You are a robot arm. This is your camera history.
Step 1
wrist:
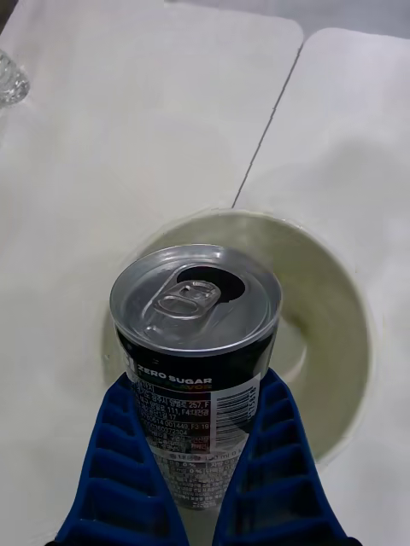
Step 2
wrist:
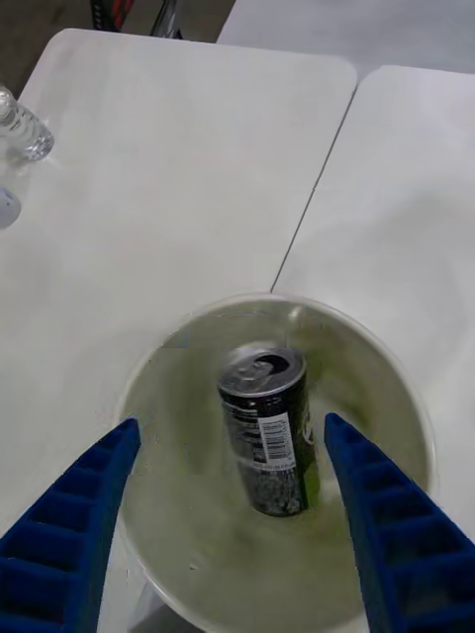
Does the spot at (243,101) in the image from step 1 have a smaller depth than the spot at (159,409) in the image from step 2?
No.

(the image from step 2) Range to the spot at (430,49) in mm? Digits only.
560

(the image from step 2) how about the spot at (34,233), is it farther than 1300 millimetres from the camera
No.

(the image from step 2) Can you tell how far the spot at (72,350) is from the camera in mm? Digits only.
560

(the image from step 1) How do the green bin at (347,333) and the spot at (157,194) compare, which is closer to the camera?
green bin at (347,333)

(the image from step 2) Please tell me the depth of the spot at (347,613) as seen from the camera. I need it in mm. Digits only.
216

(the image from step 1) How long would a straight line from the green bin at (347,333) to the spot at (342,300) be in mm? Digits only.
28

